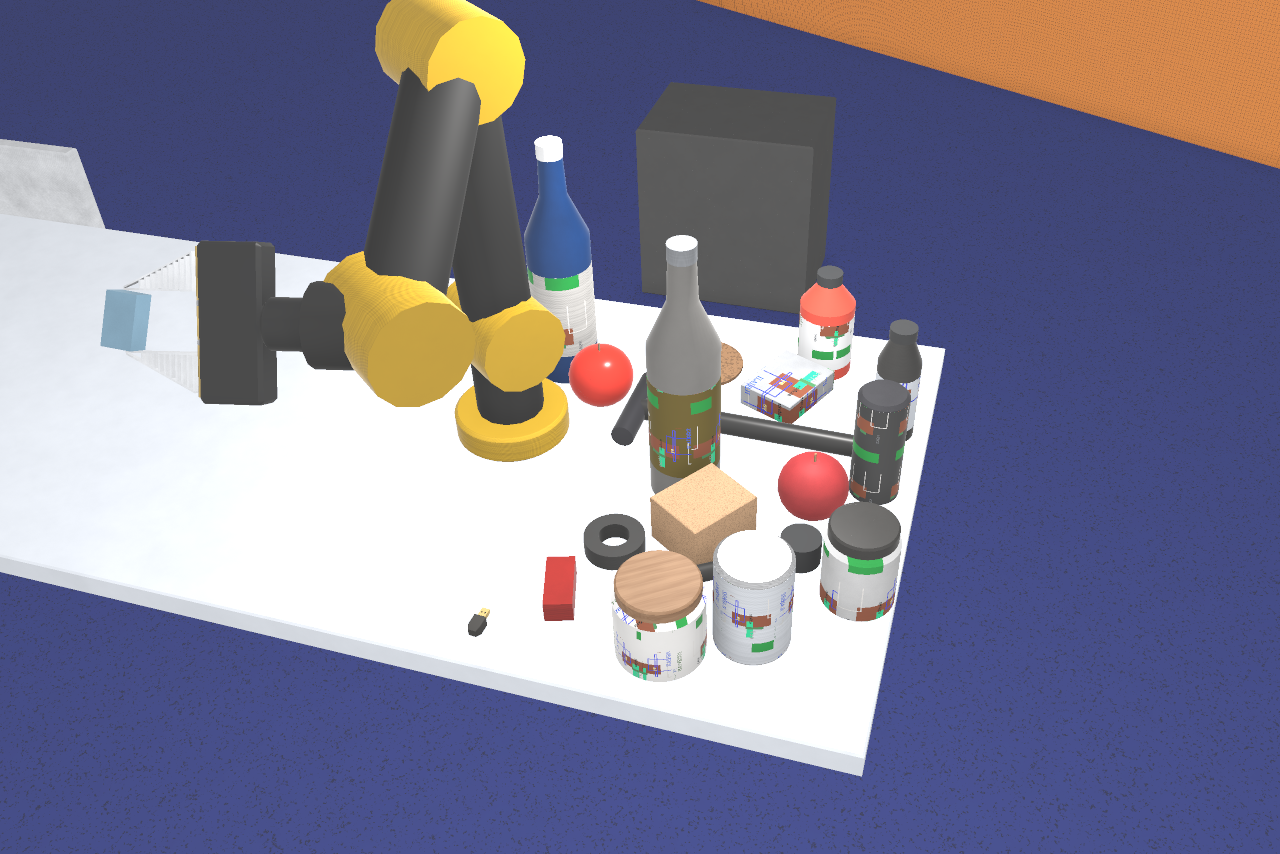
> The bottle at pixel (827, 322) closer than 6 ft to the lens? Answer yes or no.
yes
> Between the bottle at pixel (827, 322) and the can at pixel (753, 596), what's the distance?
about 1.5 ft
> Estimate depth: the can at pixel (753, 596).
about 3.4 ft
